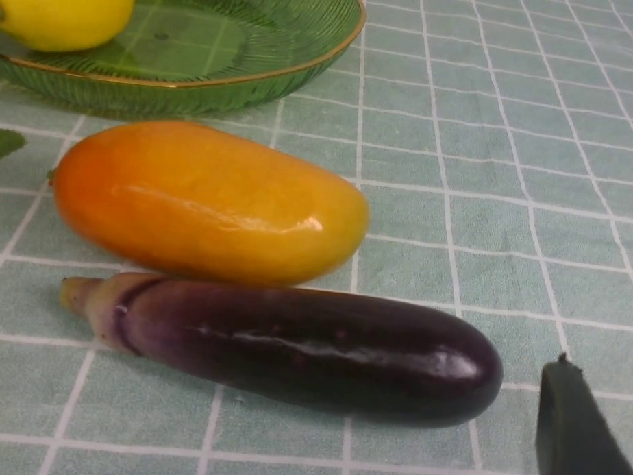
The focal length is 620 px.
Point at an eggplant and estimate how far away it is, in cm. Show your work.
Position in the image: (294, 349)
Opposite edges: (113, 310), (501, 381)
Size in the image = √((501 - 113)² + (381 - 310)²) = 394 px
Physical size ≈ 13.4 cm
Depth = focal length · physical size / size in the image = 620 · 13.4 / 394 = 21.1 cm
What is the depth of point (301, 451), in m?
0.216
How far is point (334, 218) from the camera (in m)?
0.242
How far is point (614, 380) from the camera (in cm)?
26.3
